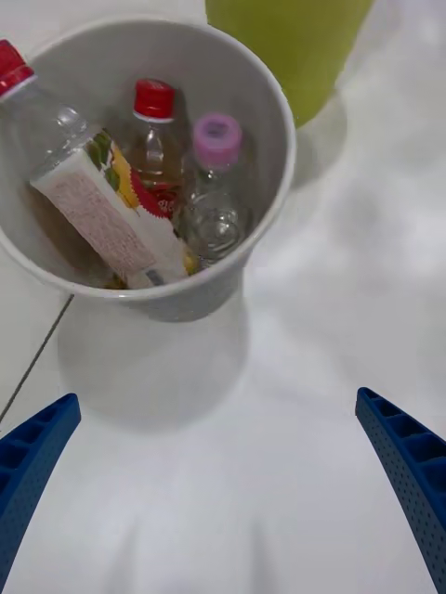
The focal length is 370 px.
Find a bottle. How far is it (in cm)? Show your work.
Position in the image: (81, 170)
Edges: (50, 199), (111, 140)
Span in pixels = sqrt((111 - 50)**2 + (199 - 140)**2) = 85 px
True span ~ 5.9 cm
Depth = focal length * true span / span in pixels = 370 * 5.9 / 85 = 25.7 cm
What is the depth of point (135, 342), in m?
0.429
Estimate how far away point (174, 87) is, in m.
0.299
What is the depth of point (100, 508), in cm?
38.8
